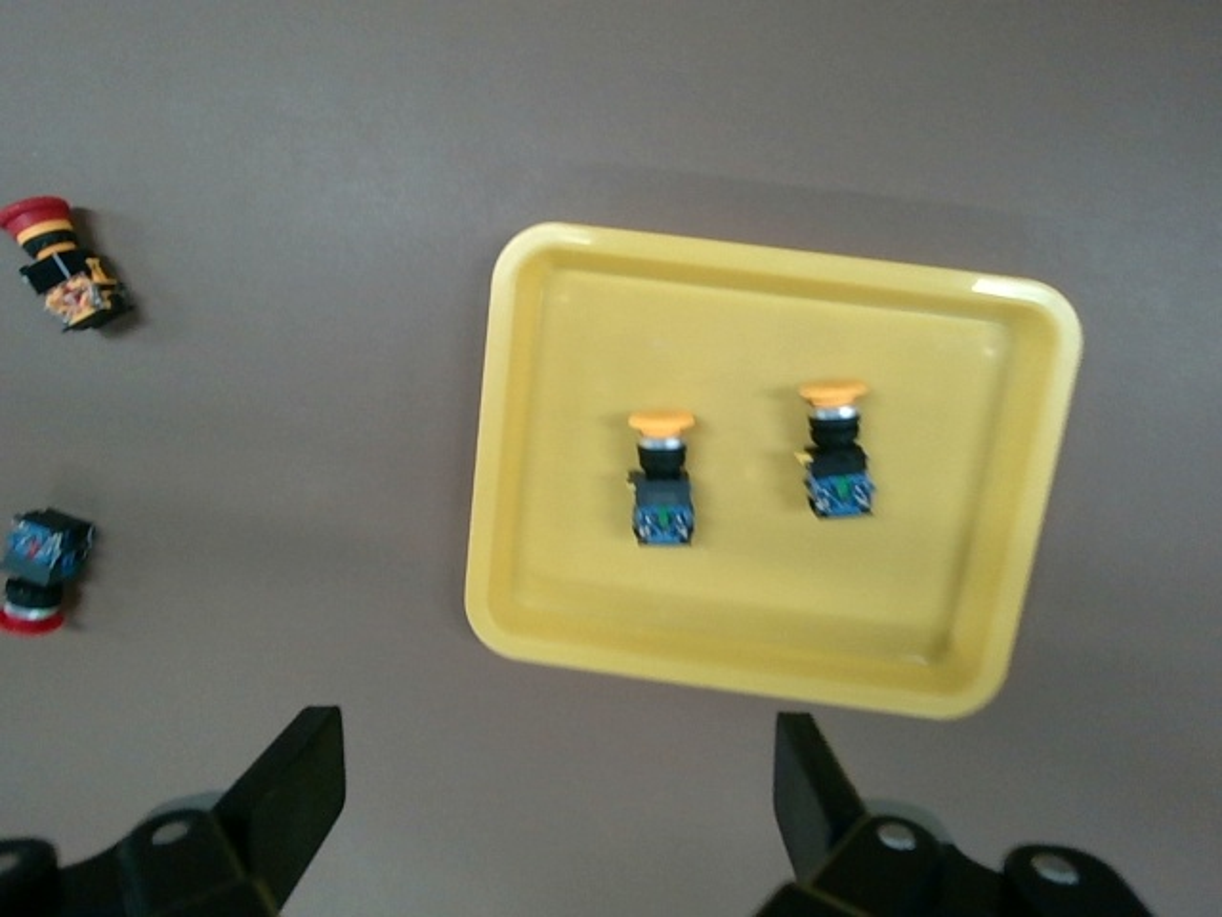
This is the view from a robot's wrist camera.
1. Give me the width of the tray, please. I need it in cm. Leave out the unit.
33.4
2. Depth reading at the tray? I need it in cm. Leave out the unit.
48.3
